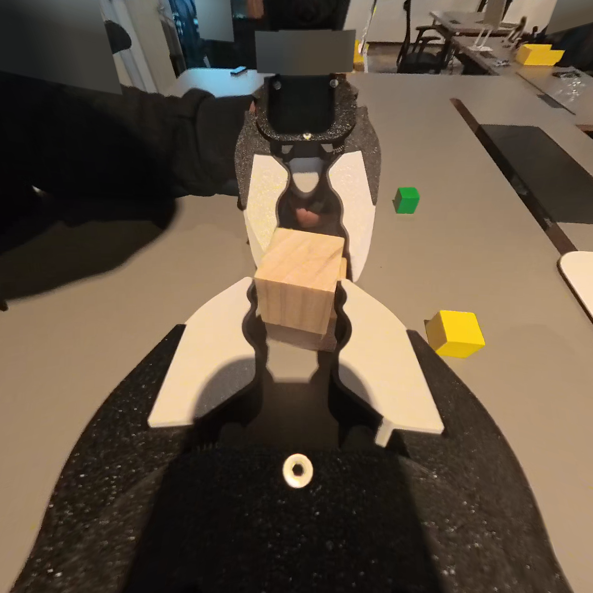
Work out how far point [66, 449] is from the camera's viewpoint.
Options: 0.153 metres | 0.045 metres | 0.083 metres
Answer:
0.153 metres
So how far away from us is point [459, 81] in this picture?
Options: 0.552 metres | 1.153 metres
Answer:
0.552 metres
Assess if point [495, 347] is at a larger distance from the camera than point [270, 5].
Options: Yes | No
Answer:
Yes
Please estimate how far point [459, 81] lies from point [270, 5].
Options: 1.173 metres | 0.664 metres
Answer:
0.664 metres
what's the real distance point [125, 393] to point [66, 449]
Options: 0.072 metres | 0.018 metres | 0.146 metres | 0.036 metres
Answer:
0.146 metres
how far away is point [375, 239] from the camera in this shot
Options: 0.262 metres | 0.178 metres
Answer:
0.262 metres
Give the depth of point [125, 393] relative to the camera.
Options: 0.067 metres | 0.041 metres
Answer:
0.067 metres
